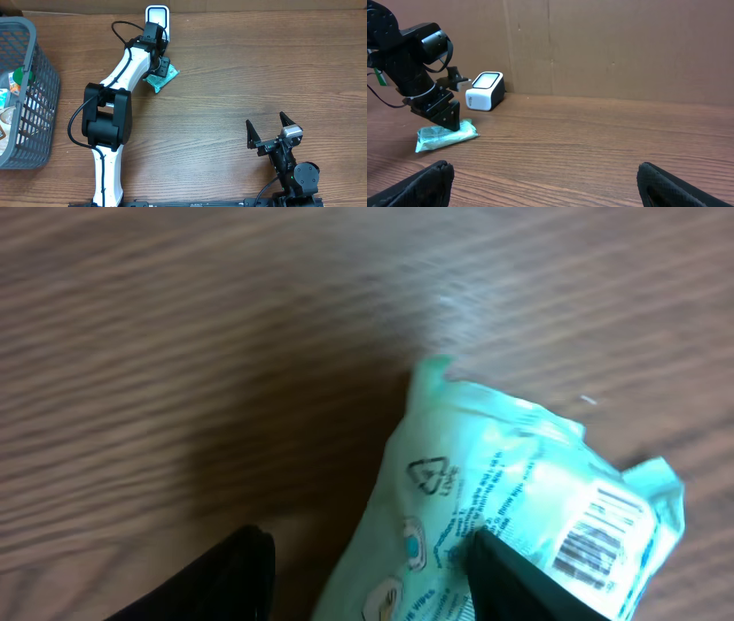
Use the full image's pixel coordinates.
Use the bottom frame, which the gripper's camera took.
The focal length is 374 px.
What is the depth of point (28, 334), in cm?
11.1
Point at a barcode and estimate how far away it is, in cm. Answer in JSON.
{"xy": [585, 546], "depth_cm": 8.8}
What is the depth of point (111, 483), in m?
0.12
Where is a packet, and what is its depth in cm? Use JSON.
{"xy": [504, 493], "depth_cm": 8.7}
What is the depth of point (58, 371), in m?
0.11
